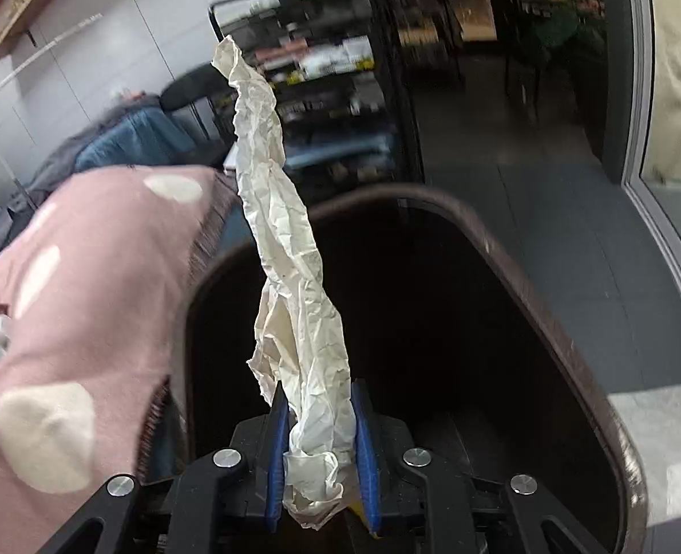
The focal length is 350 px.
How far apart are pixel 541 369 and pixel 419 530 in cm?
13.2

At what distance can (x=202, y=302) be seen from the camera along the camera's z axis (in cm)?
23.4

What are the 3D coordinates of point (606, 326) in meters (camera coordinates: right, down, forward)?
(0.732, 0.117, 0.755)

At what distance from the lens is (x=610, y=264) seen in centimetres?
88.1

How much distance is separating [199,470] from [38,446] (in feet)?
0.425

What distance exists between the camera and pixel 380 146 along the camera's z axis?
68.5cm

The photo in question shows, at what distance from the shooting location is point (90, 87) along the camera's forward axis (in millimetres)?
1160

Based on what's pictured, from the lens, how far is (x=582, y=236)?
0.999 metres

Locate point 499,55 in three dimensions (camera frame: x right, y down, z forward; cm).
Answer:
(169.7, -236.8, 291.5)

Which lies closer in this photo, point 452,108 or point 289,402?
point 289,402

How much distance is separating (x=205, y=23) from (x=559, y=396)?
1411mm

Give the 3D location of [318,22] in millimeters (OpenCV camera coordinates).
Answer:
(-35, -510, 570)

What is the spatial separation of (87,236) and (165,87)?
3.900 feet

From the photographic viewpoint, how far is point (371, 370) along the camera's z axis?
15.54 inches

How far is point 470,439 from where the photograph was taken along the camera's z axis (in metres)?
0.344

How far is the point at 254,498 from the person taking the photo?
0.061m

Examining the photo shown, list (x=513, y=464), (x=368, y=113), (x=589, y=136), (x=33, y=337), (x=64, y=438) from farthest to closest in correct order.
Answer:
(x=589, y=136)
(x=368, y=113)
(x=513, y=464)
(x=33, y=337)
(x=64, y=438)

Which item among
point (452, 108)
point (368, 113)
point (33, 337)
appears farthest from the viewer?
point (452, 108)

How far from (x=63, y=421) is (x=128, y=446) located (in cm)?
4.0

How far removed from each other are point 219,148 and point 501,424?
3.645ft

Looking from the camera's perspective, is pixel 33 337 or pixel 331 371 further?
pixel 33 337

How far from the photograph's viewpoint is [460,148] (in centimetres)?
161.9

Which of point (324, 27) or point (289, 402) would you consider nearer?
point (289, 402)
